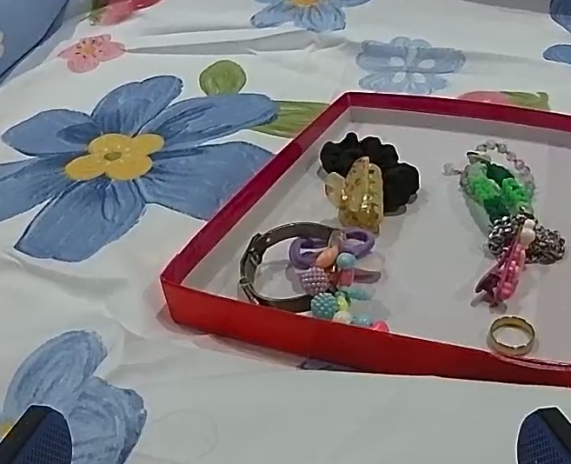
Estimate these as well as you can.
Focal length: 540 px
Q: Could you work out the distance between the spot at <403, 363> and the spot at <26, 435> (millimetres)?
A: 161
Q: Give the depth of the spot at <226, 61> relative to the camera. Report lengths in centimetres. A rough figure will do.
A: 55
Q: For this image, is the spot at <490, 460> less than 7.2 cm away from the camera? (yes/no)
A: No
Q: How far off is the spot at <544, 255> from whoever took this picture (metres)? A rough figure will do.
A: 0.28
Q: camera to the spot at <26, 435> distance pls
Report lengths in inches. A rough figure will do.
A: 4
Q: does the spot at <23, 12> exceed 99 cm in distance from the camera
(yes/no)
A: No
